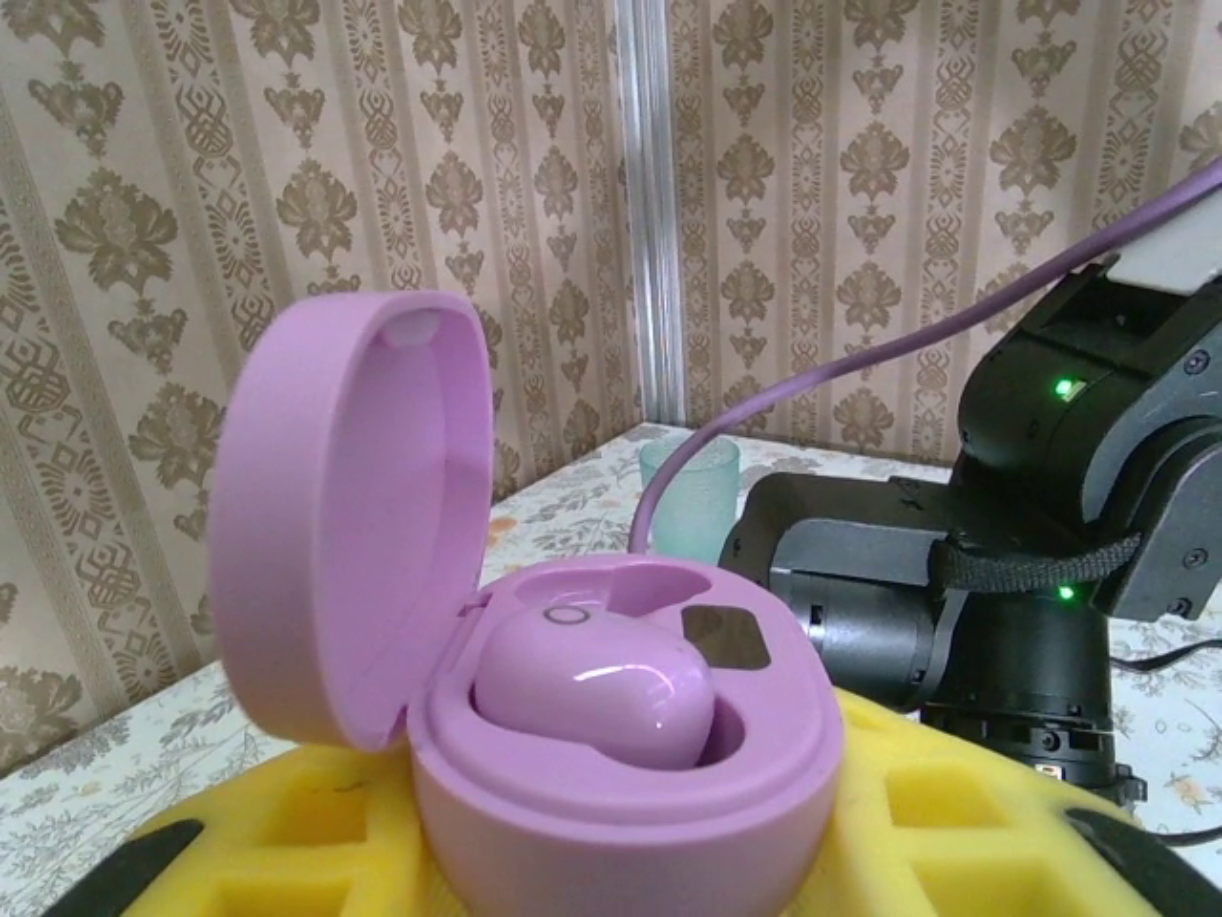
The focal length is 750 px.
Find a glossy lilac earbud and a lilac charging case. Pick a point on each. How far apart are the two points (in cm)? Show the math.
Glossy lilac earbud: pixel (602, 696), depth: about 6.0 cm
Lilac charging case: pixel (631, 803), depth: about 5.1 cm
Offset in the image plane: about 0.5 cm
Depth offset = 6.0 - 5.1 = 0.9 cm
Distance = sqrt(offset in the image plane^2 + depth offset^2) = sqrt(0.5^2 + 0.9^2) = 1.0 cm
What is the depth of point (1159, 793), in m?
0.36
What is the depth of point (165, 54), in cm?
46.5
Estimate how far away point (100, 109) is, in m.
0.44
